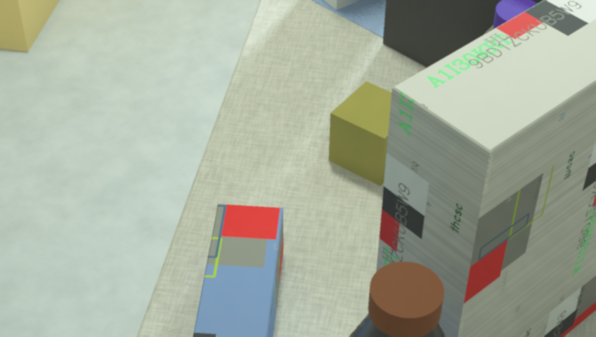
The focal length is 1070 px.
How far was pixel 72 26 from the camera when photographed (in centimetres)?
227.6

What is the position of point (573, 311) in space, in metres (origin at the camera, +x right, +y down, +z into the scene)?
(0.158, 0.082, 0.611)

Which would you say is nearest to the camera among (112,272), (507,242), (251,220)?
(507,242)

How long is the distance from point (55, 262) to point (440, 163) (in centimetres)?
140.9

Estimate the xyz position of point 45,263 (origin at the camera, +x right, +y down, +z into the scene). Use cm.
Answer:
(-42.1, 15.9, 177.7)

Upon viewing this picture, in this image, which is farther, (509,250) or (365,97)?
(365,97)

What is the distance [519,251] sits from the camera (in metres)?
0.507

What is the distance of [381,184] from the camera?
718mm

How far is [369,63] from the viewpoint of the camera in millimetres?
818

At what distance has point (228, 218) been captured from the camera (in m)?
0.640

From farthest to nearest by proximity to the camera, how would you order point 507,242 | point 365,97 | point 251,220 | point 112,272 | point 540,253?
point 112,272 > point 365,97 > point 251,220 > point 540,253 > point 507,242

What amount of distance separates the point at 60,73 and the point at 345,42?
1419 millimetres

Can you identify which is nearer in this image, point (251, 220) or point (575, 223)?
point (575, 223)

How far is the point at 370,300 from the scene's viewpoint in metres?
0.428

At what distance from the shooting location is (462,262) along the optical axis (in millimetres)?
480

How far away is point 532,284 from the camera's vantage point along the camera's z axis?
543mm

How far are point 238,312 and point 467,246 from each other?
0.164 meters

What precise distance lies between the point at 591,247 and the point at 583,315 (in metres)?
0.071

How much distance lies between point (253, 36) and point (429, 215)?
1.289 feet

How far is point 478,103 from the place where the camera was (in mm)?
453

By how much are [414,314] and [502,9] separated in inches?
12.52

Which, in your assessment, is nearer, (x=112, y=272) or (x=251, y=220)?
(x=251, y=220)

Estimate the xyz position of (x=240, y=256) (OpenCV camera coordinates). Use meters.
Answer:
(-0.033, 0.051, 0.618)
